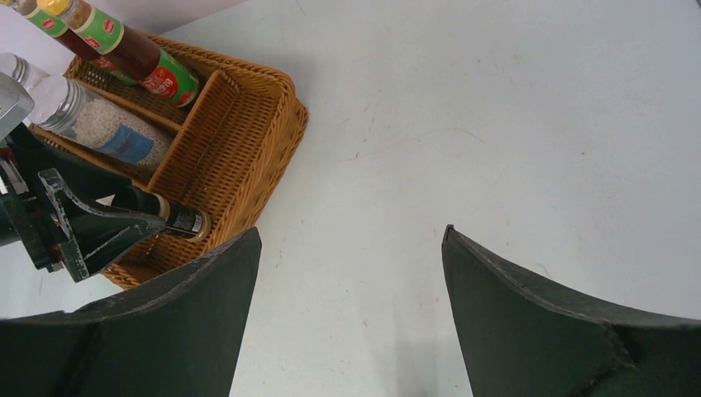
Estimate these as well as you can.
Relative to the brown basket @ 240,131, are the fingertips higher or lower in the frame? Lower
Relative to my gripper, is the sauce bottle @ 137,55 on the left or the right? Left
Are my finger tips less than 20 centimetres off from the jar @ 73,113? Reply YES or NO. NO
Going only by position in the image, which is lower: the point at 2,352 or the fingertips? The point at 2,352
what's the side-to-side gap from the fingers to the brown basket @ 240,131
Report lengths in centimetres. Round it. Left: 15 centimetres
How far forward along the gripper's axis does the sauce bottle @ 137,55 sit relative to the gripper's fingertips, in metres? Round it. 0.30 metres
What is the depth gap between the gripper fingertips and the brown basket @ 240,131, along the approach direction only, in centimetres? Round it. 28 centimetres
